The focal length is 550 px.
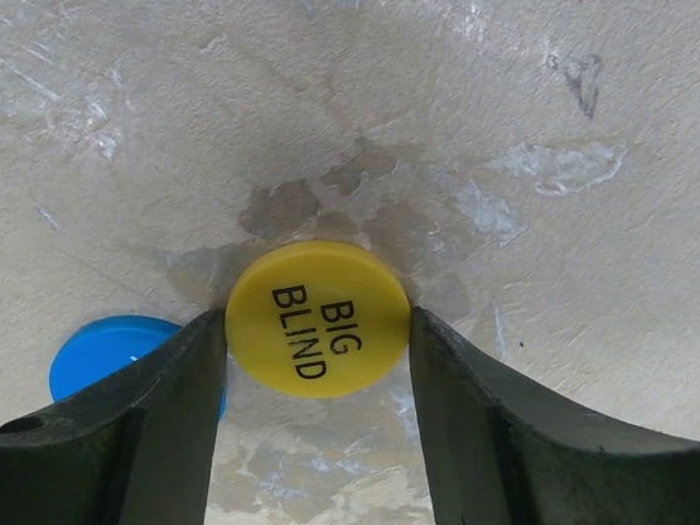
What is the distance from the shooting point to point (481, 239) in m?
0.14

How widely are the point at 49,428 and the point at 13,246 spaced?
0.273ft

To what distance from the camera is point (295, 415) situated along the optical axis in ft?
0.56

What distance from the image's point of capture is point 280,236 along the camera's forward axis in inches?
5.37

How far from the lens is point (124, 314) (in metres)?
0.15

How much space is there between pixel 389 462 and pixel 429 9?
14.0cm

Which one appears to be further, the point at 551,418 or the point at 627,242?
the point at 627,242

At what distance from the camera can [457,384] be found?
9.5cm

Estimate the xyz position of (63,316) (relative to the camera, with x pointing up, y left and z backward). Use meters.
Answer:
(-0.015, 0.078, -0.145)

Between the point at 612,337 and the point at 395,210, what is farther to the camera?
the point at 612,337

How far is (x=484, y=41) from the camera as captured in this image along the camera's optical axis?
0.12 meters

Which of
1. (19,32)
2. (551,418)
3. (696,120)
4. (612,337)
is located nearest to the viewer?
(551,418)

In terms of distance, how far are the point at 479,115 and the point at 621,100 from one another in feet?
0.10

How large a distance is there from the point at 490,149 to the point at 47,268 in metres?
0.11

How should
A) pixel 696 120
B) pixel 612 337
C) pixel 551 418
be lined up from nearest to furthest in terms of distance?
pixel 551 418 → pixel 696 120 → pixel 612 337

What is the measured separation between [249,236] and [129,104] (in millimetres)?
41

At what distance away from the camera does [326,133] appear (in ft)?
0.41

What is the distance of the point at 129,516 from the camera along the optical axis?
0.07 metres

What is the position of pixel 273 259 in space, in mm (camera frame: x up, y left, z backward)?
(1, 19, -135)

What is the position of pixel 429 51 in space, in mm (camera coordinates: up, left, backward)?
(45, -17, -116)

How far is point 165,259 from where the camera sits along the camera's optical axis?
0.452ft

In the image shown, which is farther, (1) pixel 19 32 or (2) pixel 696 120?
(2) pixel 696 120

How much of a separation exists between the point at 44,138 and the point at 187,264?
44 mm
